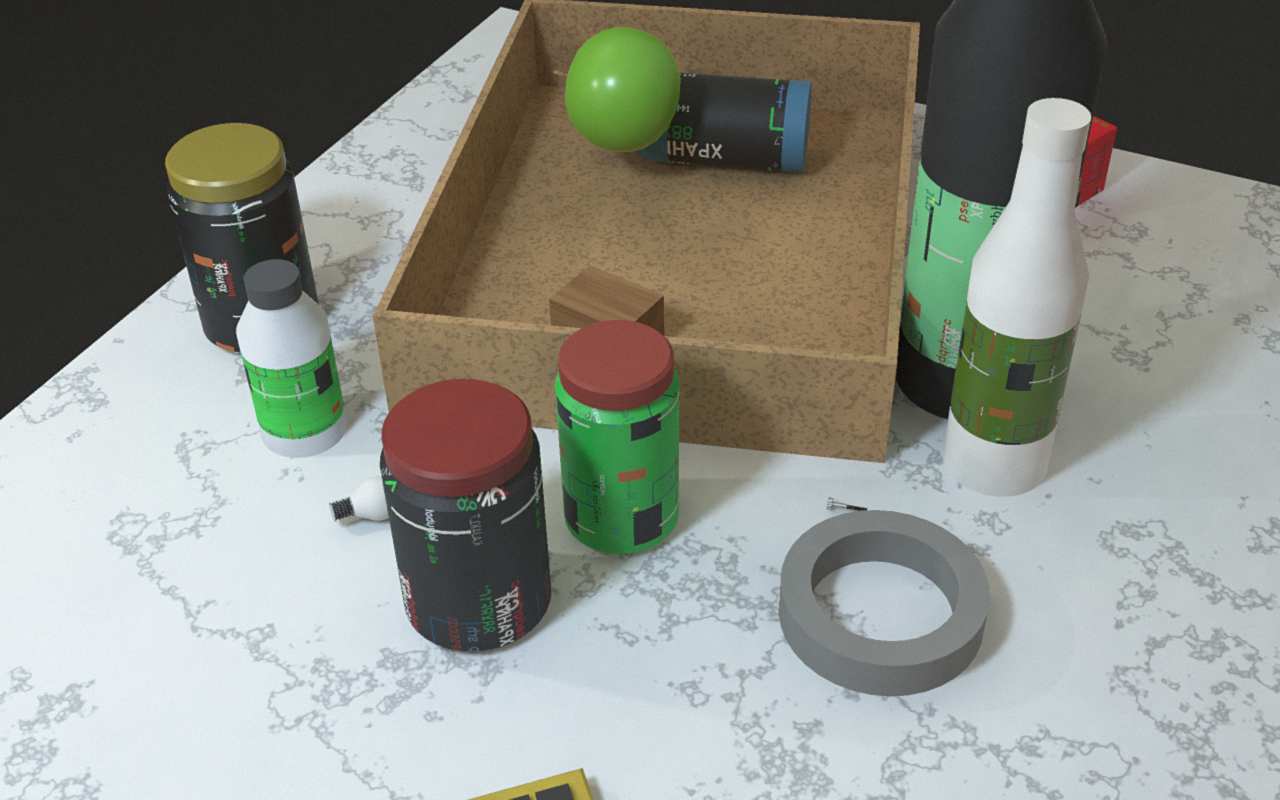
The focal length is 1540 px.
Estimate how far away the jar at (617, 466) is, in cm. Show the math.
Actual size ≈ 12.9 cm
Edge pixels: (617, 320), (617, 553)
Apparent size = 553 - 320 = 233 px
Depth = focal length × actual size / apparent size = 1540 × 12.9 / 233 = 85.3 cm
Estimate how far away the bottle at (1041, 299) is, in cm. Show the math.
Actual size ≈ 5.8 cm
Edge pixels: (969, 285), (1081, 308)
Apparent size = √((1081 - 969)² + (308 - 285)²) = 114 px
Depth = focal length × actual size / apparent size = 1540 × 5.8 / 114 = 78.4 cm
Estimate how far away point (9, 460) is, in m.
0.913
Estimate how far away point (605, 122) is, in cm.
102.8
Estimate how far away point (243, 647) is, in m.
0.803
